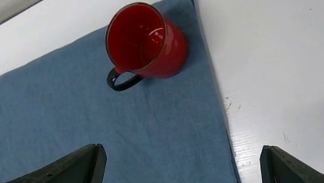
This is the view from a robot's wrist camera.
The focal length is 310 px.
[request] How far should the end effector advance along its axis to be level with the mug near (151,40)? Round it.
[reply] 31 centimetres
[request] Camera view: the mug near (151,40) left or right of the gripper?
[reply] Left
